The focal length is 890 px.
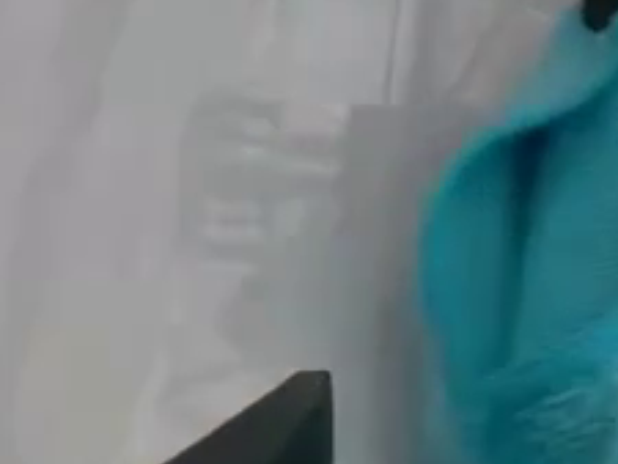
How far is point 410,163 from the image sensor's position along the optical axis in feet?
0.630

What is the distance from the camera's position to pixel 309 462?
89mm

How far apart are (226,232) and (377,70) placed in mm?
67

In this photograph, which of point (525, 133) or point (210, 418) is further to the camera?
point (525, 133)

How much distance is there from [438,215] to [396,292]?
0.017 meters

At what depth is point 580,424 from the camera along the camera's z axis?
0.137 m

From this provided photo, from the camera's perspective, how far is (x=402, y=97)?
206 mm

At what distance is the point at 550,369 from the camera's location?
5.45 inches

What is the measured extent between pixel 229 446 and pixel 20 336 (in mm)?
67

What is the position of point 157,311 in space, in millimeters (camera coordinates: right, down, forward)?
(-24, 13, 149)

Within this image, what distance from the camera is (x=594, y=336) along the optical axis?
0.138 m

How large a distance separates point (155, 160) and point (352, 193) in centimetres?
3.9

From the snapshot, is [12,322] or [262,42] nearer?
[12,322]

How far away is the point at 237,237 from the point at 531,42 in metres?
0.118

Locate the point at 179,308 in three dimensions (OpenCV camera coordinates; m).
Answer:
(-0.021, 0.013, 0.151)

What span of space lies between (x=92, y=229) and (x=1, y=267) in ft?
0.053

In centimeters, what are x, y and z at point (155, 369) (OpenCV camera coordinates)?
(-2.3, 2.2, 14.3)

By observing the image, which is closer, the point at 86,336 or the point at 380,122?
the point at 86,336

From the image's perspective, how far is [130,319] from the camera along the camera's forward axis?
14.7 cm

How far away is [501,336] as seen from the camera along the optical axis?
0.517 feet

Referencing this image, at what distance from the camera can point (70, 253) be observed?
0.151 meters
